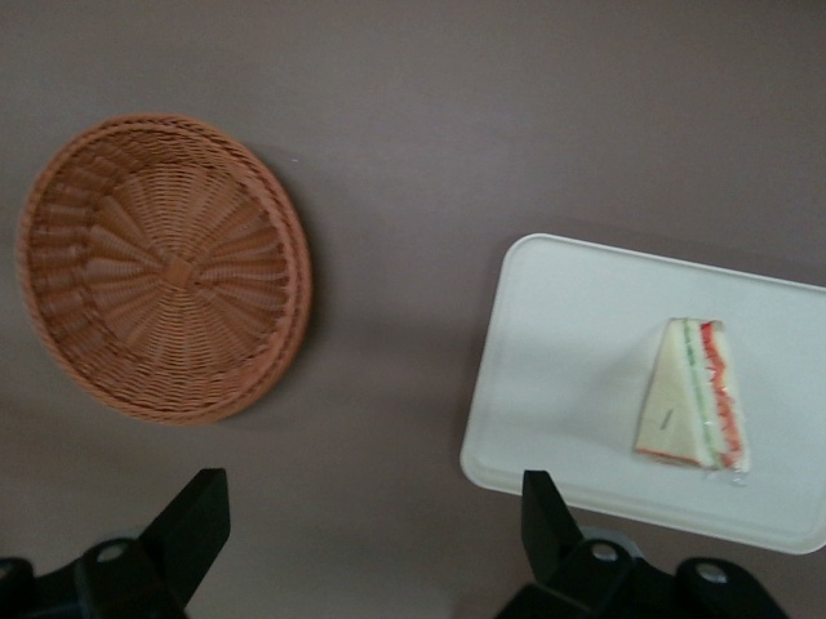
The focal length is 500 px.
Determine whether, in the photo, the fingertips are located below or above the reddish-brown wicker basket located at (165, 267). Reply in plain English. The fingertips appear below the reddish-brown wicker basket located at (165, 267) in the photo.
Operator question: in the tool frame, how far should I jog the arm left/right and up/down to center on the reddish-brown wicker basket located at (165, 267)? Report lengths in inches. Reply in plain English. The sideways and vertical offset from the gripper's axis to the reddish-brown wicker basket located at (165, 267) is 9.5in to the left and 1.7in up.
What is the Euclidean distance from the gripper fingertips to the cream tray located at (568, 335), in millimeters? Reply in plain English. Measured from the fingertips, the cream tray located at (568, 335) is 371mm away.
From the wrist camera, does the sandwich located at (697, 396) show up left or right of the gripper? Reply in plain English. Relative to my fingers, the sandwich located at (697, 396) is on my right.
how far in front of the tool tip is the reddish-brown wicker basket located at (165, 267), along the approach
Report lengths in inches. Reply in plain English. Along where the gripper points, the separation between its tips and the reddish-brown wicker basket located at (165, 267) is 14.2in.
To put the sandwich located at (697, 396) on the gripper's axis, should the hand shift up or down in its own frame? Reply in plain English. To aim directly at the sandwich located at (697, 396), the end effector must shift, in its own frame, down.
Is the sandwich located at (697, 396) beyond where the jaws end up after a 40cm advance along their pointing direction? No
